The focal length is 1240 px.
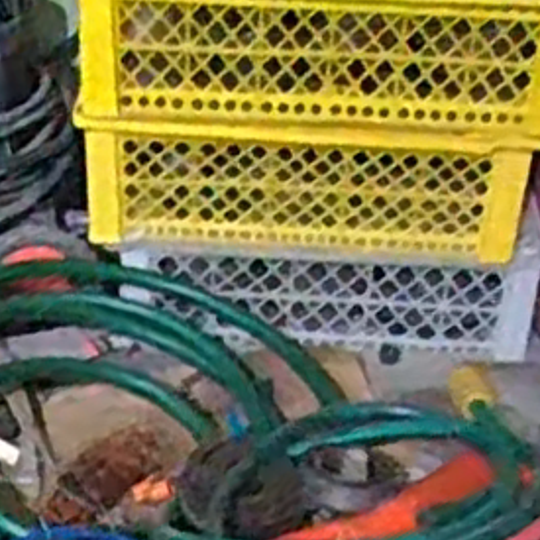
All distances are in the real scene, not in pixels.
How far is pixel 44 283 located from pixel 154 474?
236mm

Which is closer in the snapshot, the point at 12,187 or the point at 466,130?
the point at 466,130

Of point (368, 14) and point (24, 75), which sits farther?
point (24, 75)

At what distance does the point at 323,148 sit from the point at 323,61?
0.292 feet

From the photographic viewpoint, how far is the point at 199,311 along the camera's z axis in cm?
123.8

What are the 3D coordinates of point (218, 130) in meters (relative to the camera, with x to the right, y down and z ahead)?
(-0.045, -0.125, 1.138)

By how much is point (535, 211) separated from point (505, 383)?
0.623 ft

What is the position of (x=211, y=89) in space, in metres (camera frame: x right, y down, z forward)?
(-0.051, -0.156, 1.102)

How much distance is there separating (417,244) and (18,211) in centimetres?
39.4

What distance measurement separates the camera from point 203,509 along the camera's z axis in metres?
1.030

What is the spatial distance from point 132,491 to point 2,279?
25.3 cm

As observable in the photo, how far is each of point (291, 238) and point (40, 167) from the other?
0.258 meters

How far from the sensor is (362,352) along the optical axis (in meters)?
1.277

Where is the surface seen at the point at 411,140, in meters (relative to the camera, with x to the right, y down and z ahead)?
(0.128, -0.117, 1.134)

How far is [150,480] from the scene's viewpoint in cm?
110.1

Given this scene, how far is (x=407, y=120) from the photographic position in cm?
112.0

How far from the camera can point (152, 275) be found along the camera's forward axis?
1.226 m

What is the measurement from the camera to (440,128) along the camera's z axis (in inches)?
44.21

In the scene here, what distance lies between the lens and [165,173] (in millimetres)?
1163

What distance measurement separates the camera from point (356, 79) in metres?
1.098
